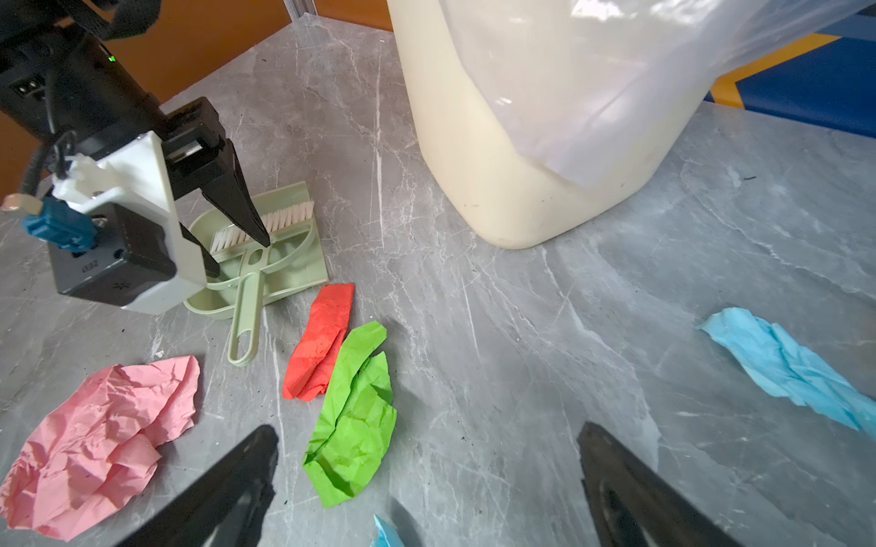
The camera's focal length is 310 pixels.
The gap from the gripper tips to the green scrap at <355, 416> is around 12.1 centimetres.
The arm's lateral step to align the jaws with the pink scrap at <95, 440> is 21.7 centimetres left.
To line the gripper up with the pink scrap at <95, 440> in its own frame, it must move 10.1 centimetres down.
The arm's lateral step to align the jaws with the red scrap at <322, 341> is 7.6 centimetres left.
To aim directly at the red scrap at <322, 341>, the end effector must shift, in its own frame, down.
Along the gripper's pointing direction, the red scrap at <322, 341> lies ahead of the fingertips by 12.0 centimetres.
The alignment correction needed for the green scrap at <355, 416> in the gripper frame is 4.5 centimetres left and 8.4 centimetres down.
